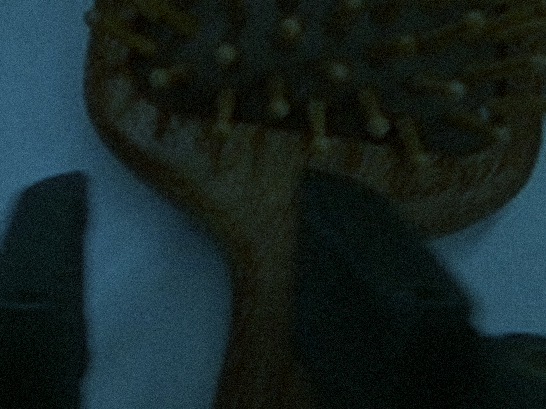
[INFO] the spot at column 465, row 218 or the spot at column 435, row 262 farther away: spot at column 465, row 218
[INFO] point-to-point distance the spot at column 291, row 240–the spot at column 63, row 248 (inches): 1.7
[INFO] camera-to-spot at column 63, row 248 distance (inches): 3.3
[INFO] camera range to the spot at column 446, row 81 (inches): 5.0
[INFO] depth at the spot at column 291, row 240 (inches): 4.7
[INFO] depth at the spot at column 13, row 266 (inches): 3.1
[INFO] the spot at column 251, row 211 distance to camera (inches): 4.8
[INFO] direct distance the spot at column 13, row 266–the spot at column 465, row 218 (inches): 3.3
